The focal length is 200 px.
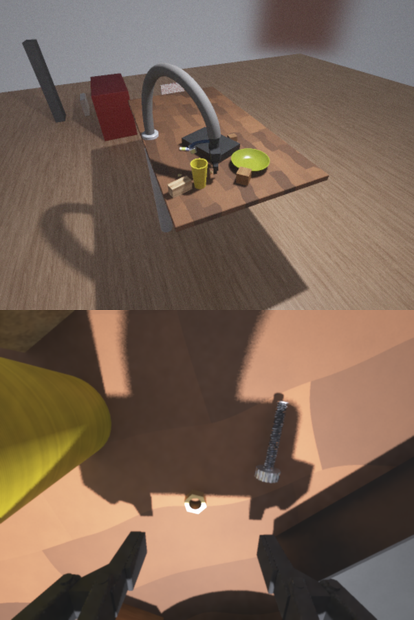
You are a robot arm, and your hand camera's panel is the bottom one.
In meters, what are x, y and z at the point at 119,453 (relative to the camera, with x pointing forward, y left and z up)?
(0.123, 0.055, 0.007)

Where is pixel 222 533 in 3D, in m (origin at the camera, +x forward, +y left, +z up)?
(0.143, -0.012, -0.050)

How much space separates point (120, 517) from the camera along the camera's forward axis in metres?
0.14

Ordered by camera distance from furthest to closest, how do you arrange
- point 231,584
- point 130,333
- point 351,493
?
point 231,584, point 351,493, point 130,333

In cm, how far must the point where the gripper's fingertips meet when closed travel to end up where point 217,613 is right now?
10.1

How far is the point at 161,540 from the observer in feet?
0.48

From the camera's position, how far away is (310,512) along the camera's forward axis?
0.14 metres

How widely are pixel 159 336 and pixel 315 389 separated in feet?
0.29

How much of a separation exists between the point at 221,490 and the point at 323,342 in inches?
3.87

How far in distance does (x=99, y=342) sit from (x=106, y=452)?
0.198 feet

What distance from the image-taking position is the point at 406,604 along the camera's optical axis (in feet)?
0.35

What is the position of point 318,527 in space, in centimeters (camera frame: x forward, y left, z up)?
(12.6, -7.1, -4.0)

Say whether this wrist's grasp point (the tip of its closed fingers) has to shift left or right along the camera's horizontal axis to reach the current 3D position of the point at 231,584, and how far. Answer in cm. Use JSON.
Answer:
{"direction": "right", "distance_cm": 2.3}

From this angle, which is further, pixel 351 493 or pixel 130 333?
pixel 351 493

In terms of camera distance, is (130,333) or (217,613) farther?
(217,613)

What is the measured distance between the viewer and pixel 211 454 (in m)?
0.12

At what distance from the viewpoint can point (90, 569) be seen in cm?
15.6

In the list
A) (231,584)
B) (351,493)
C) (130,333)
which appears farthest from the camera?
(231,584)

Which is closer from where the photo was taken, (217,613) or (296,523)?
(296,523)

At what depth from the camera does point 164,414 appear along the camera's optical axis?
0.11m

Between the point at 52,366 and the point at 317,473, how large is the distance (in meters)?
0.17

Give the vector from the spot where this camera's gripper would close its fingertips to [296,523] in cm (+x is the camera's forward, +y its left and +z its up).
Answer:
(2.2, -6.6, 0.5)

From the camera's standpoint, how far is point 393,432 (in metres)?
0.12

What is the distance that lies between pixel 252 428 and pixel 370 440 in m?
0.07

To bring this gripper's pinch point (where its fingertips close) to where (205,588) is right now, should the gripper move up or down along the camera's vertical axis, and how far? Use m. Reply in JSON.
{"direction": "down", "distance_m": 0.056}

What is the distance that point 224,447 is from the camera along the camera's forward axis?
0.12m

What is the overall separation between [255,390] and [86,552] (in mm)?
166
